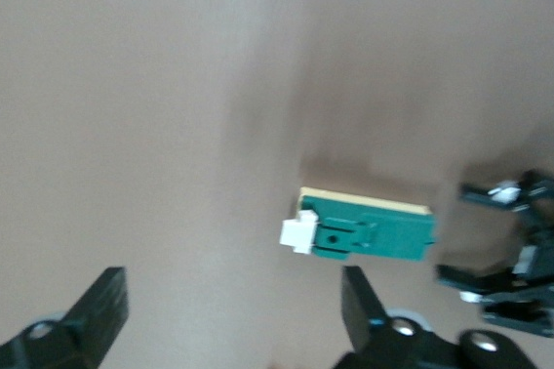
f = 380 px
Input: The load switch at (x=364, y=228): left or right of the hand? Reply in plain English.
Output: In this image, the load switch at (x=364, y=228) sits on the gripper's right.
Input: Suppose you drive the end effector forward by 0.07 m. Would you still come up short of the load switch at (x=364, y=228)?
Output: yes
